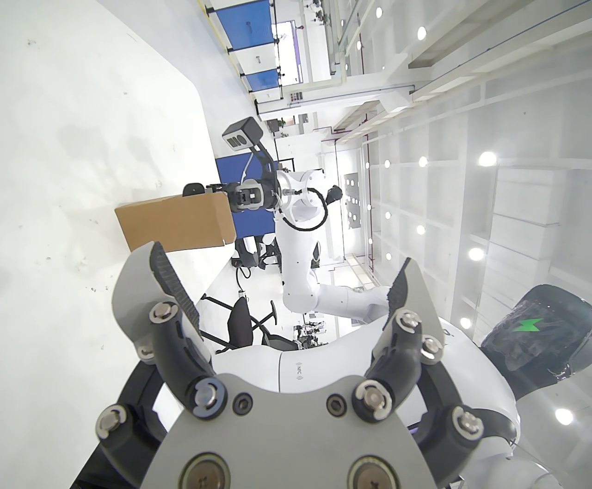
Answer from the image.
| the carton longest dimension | 6.8 in |
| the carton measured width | 3.4 in |
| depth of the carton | 13.4 in |
